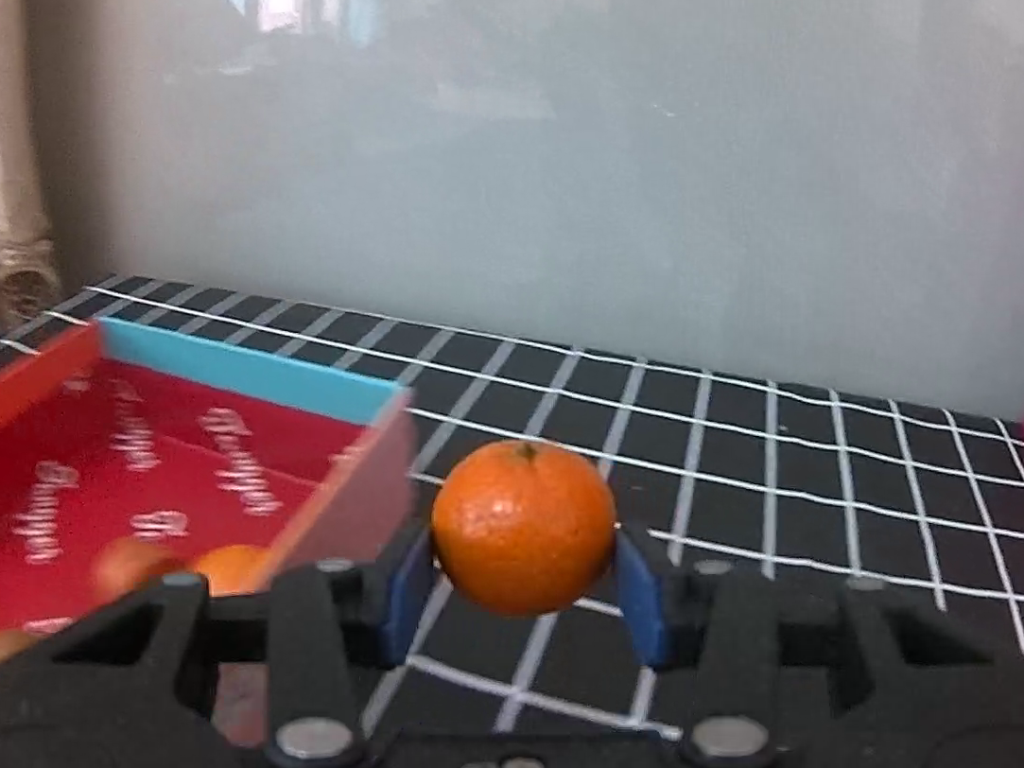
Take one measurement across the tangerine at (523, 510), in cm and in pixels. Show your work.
Actual span ~ 3.4 cm
Opposite edges: (523, 442), (523, 615)
Span in the image = 615 - 442 = 173 px
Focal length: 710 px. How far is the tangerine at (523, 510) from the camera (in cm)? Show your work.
Distance from the camera = focal length * actual span / span in the image = 710 * 3.4 / 173 = 14.0 cm
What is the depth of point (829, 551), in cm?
28.0
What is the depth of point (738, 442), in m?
0.353
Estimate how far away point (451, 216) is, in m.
0.452
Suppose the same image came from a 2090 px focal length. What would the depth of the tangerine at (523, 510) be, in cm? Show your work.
Distance from the camera = focal length * actual span / span in the image = 2090 * 3.4 / 173 = 41.1 cm
